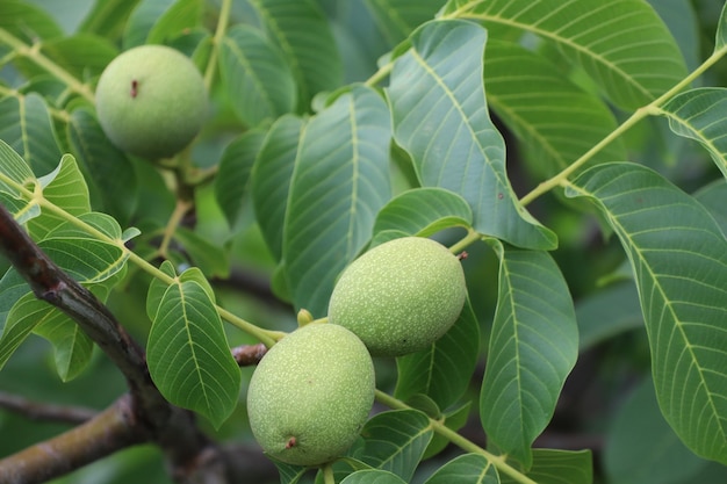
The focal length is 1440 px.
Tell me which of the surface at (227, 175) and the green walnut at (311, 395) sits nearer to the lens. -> the green walnut at (311, 395)
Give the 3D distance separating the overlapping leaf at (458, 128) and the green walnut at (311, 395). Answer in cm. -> 12.5 centimeters
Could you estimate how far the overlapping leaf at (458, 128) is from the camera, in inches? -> 21.3 inches
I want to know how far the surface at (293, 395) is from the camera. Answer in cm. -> 47.7 centimeters
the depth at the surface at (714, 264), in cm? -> 51.0 centimeters
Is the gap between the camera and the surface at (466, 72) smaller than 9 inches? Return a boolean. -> false
